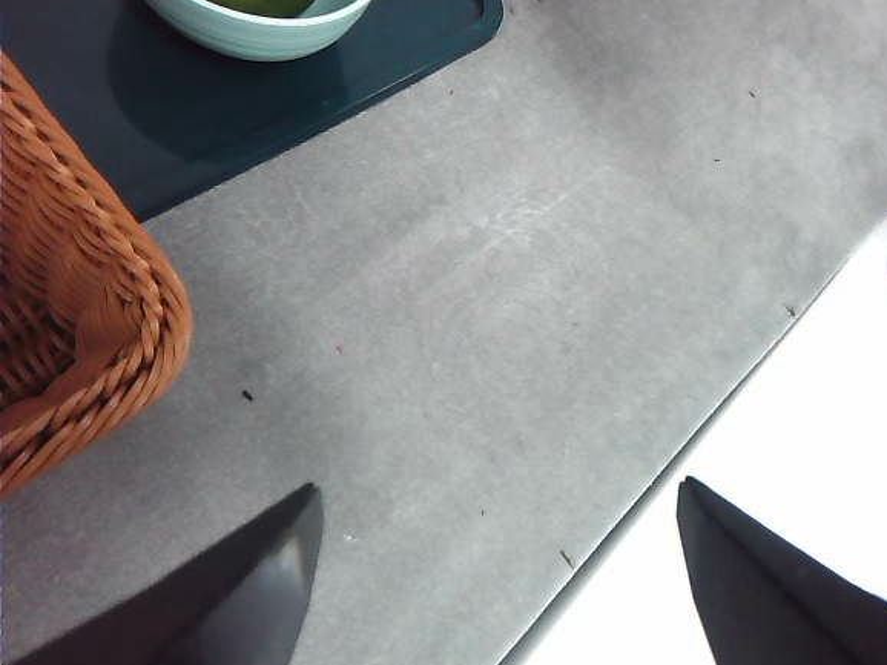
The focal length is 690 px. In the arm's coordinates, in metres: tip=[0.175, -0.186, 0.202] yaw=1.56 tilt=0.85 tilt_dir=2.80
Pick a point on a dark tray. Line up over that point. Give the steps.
Dark tray: at (172, 117)
Going straight down, the gripper lands at: (346, 586)
Error right in the picture ≈ -0.095 m
Error up in the picture ≈ 0.190 m
Picture right, in the arm's axes = (cos(yaw), sin(yaw)) = (cos(1.56), sin(1.56)) = (0.011, 1.000)
Picture up, in the arm's axes = (-sin(yaw), cos(yaw)) = (-1.000, 0.011)
Move = error right * picture right + error up * picture up = -0.095 * (0.011, 1.000) + 0.190 * (-1.000, 0.011) = (-0.191, -0.093) m
New position = tip + move = (0.175, -0.186) + (-0.191, -0.093) = (-0.016, -0.279) m
Distance to move = sqrt((-0.191)^2 + (-0.093)^2) = 0.212 m
Already lined up (within 0.02 m)? 0.212 >= 0.02, so no
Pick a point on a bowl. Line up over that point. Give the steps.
Bowl: at (243, 36)
Going straight down, the gripper lands at: (346, 586)
Error right in the picture ≈ -0.070 m
Error up in the picture ≈ 0.208 m
Picture right, in the arm's axes = (cos(yaw), sin(yaw)) = (cos(1.56), sin(1.56)) = (0.011, 1.000)
Picture up, in the arm's axes = (-sin(yaw), cos(yaw)) = (-1.000, 0.011)
Move = error right * picture right + error up * picture up = -0.070 * (0.011, 1.000) + 0.208 * (-1.000, 0.011) = (-0.209, -0.068) m
New position = tip + move = (0.175, -0.186) + (-0.209, -0.068) = (-0.034, -0.254) m
Distance to move = sqrt((-0.209)^2 + (-0.068)^2) = 0.220 m
Already lined up (within 0.02 m)? 0.220 >= 0.02, so no
